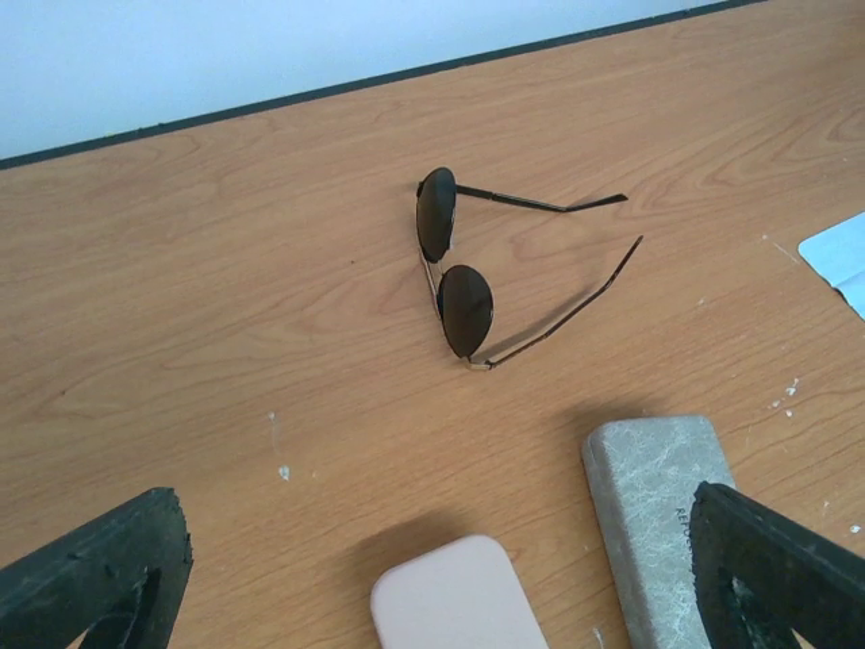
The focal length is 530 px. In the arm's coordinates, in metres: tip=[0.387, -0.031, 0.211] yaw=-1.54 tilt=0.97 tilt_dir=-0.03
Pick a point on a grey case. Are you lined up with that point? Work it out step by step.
Grey case: pixel (658, 521)
Spot straight below the gripper: (401, 592)
Gap right in the image ≈ 0.126 m
Gap up in the image ≈ 0.032 m
Image right, in the arm's axes = (cos(yaw), sin(yaw)) = (cos(-1.54), sin(-1.54)) = (0.031, -1.000)
Image up, in the arm's axes = (-sin(yaw), cos(yaw)) = (1.000, 0.031)
Move = gap right × image right + gap up × image up = 0.126 × (0.031, -1.000) + 0.032 × (1.000, 0.031) = (0.036, -0.125) m
Goal = tip + move = (0.387, -0.031) + (0.036, -0.125) = (0.423, -0.156) m
Length of the move = √(0.036² + (-0.125)²) = 0.130 m
Lined up (within 0.02 m)? 0.130 ≥ 0.02, so no
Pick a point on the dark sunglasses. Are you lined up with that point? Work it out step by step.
Dark sunglasses: pixel (456, 275)
Spot straight below the gripper: (401, 592)
Gap right in the image ≈ 0.028 m
Gap up in the image ≈ 0.175 m
Image right, in the arm's axes = (cos(yaw), sin(yaw)) = (cos(-1.54), sin(-1.54)) = (0.031, -1.000)
Image up, in the arm's axes = (-sin(yaw), cos(yaw)) = (1.000, 0.031)
Move = gap right × image right + gap up × image up = 0.028 × (0.031, -1.000) + 0.175 × (1.000, 0.031) = (0.176, -0.023) m
Goal = tip + move = (0.387, -0.031) + (0.176, -0.023) = (0.563, -0.054) m
Length of the move = √(0.176² + (-0.023)²) = 0.177 m
Lined up (within 0.02 m)? 0.177 ≥ 0.02, so no
